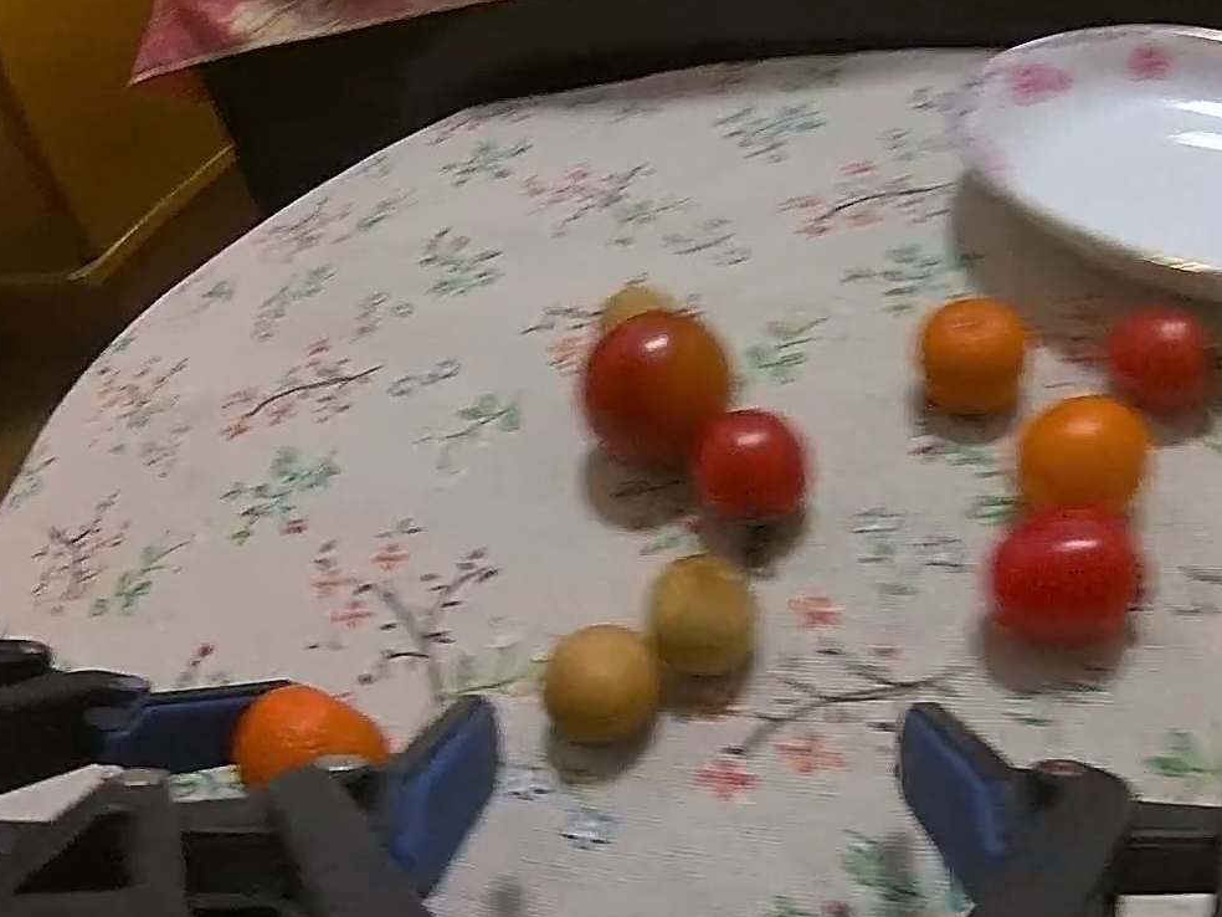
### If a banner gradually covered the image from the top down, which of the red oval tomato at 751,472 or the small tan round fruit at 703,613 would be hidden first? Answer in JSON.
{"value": "the red oval tomato"}

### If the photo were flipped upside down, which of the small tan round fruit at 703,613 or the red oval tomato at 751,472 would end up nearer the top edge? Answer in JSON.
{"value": "the small tan round fruit"}

